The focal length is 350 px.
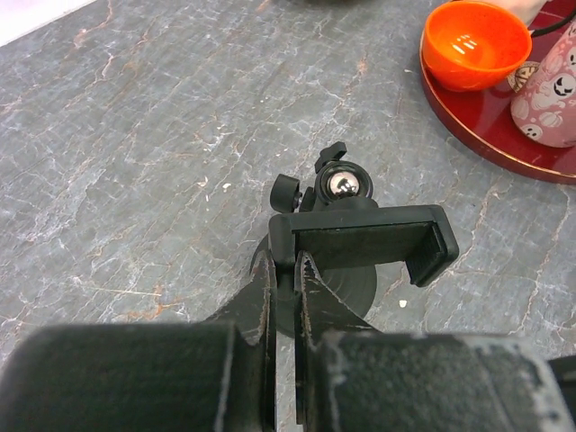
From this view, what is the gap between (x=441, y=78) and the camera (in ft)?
1.270

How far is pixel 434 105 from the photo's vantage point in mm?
395

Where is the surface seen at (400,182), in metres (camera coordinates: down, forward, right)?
(-0.036, 0.365, 0.112)

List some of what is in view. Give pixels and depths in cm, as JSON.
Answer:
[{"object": "black phone stand", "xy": [360, 238], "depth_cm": 14.2}]

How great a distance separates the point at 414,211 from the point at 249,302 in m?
0.081

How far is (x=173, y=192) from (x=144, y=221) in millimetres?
40

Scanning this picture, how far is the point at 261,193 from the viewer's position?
1.169ft

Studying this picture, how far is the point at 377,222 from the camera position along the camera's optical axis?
5.40 inches

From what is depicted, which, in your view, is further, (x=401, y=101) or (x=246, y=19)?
(x=246, y=19)

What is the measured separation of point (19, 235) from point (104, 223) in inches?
3.13

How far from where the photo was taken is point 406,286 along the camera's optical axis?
319 mm

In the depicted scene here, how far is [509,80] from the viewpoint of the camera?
0.420 meters

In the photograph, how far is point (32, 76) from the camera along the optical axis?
41.7 cm

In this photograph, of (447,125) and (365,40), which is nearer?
(447,125)

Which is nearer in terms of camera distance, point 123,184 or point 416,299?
point 416,299

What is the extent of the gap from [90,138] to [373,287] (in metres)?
0.333

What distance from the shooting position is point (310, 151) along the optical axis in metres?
0.379

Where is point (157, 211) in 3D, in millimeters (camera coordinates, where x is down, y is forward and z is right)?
(-6, 346, -133)
